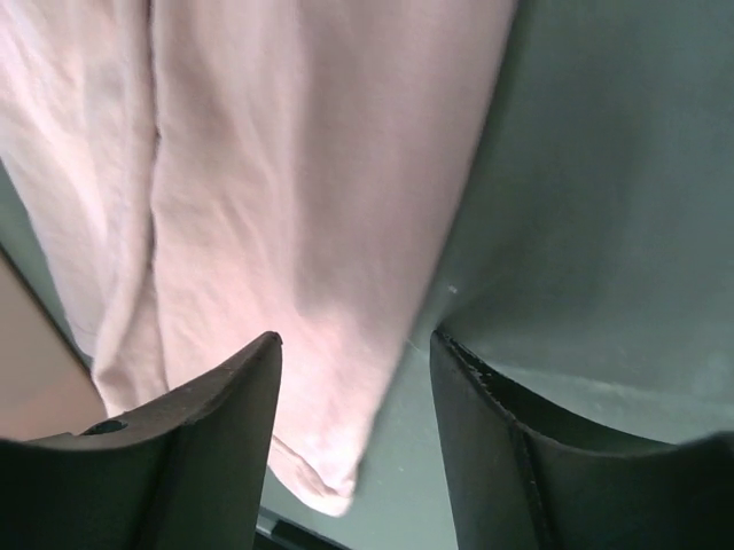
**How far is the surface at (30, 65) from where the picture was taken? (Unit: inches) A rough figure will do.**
7 inches

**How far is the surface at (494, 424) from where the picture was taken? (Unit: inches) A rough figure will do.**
3 inches

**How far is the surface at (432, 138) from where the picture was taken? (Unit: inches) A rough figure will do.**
4 inches

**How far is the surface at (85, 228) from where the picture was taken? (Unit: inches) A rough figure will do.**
9 inches

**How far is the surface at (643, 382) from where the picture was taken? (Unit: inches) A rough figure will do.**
5 inches

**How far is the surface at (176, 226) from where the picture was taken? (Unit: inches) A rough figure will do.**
7 inches

